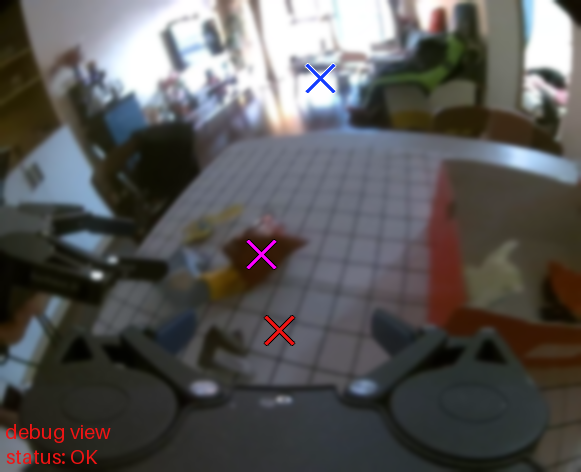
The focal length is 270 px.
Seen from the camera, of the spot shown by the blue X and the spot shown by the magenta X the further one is the spot shown by the blue X.
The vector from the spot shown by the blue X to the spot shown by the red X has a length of 395.9 centimeters.
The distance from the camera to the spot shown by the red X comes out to 28.9 centimeters.
